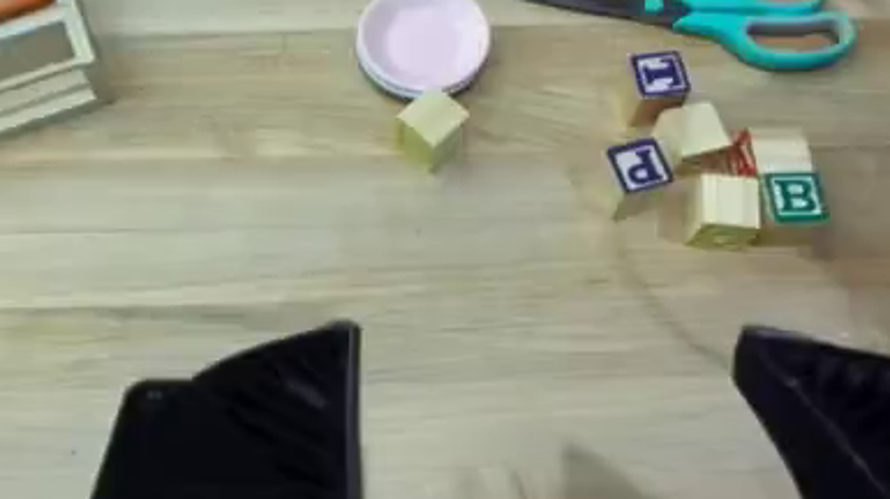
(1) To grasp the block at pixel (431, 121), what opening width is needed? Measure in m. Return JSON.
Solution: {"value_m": 0.035}
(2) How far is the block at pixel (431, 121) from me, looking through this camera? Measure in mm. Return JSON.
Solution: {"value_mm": 471}
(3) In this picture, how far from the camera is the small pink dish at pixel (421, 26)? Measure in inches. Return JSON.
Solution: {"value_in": 20.8}
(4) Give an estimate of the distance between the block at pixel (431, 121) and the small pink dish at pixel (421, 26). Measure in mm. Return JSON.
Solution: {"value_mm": 90}
